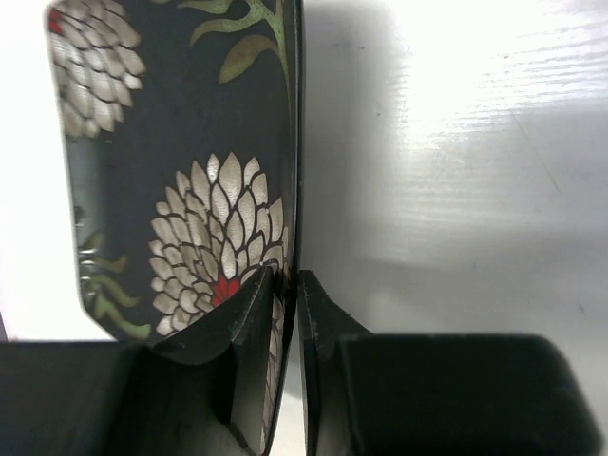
how far behind the surface at x=597, y=235, depth-wise, is the surface at x=105, y=82? about 78 mm
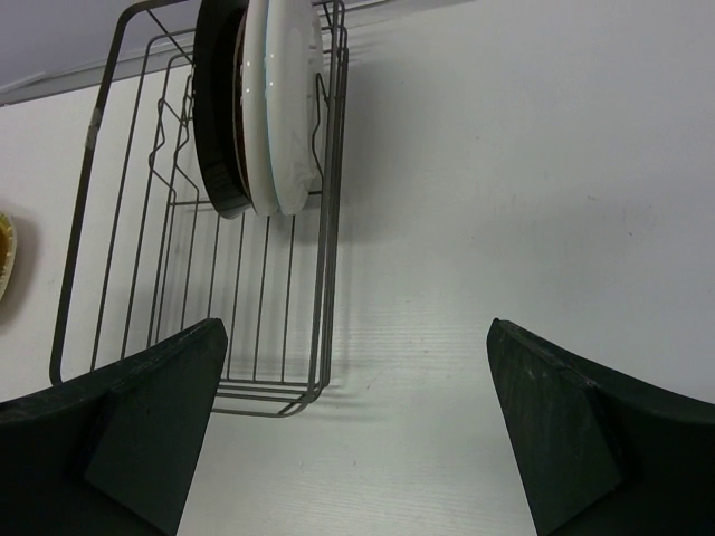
how far behind the surface at x=409, y=325, depth-wise, is the surface at x=223, y=276? about 70 mm
